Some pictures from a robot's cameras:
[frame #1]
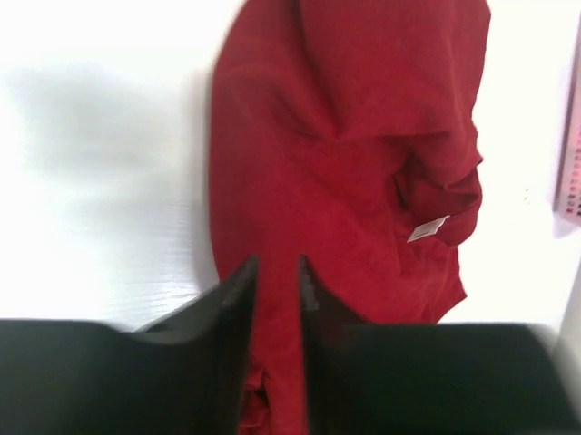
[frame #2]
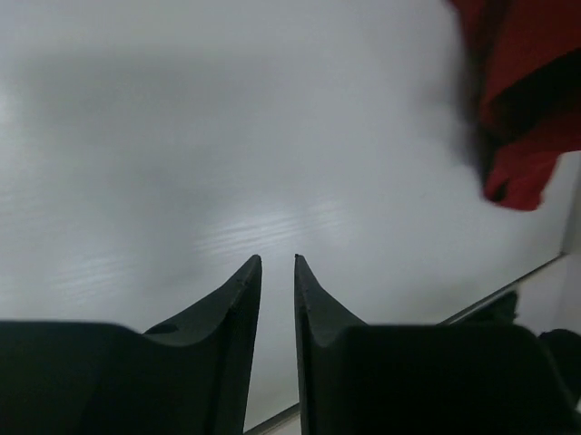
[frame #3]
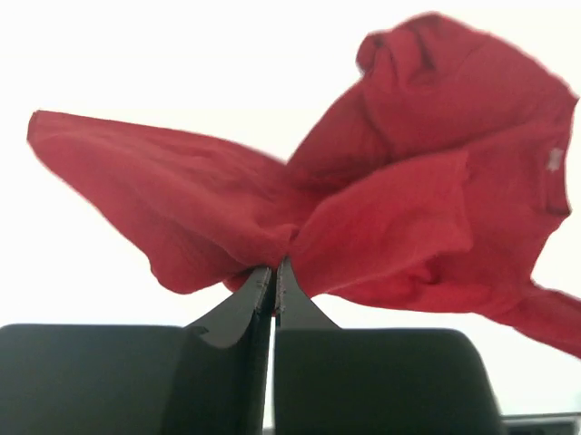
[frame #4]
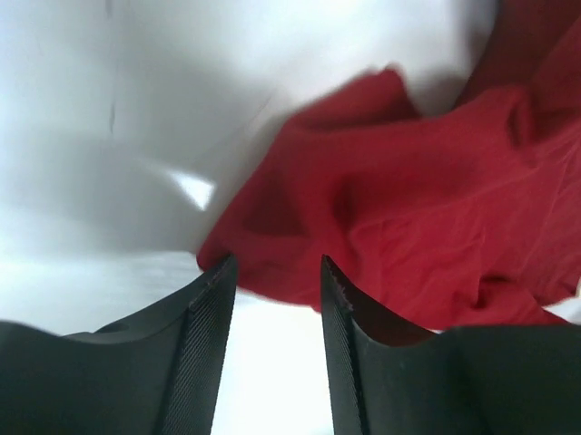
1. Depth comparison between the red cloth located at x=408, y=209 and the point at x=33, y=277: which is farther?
red cloth located at x=408, y=209
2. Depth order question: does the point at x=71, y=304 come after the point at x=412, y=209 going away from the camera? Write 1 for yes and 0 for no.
0
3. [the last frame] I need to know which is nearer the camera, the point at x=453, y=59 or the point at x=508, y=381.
point at x=508, y=381
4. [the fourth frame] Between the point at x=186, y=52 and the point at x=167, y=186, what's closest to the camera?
point at x=186, y=52
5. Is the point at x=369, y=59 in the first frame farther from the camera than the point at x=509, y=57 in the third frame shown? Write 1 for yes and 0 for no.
0
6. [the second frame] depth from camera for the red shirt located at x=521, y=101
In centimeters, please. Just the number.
36.7
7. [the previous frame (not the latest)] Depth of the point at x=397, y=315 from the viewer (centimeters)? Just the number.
47.0
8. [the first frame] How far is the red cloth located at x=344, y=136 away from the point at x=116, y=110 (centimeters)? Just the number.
11.5
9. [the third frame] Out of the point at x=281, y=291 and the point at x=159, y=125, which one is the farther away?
point at x=159, y=125
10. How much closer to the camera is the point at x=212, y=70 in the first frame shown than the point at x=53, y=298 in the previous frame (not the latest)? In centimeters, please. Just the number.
16.3
